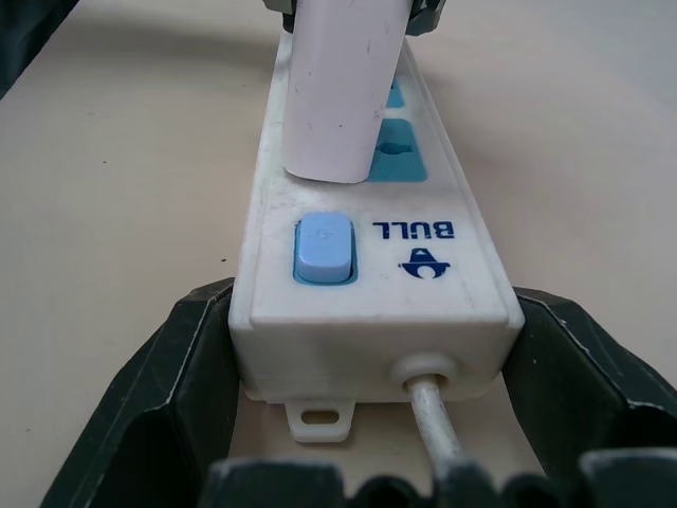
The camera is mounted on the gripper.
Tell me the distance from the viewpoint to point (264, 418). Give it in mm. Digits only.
102
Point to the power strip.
(371, 287)
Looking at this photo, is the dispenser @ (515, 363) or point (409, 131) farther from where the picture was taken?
No dispenser visible
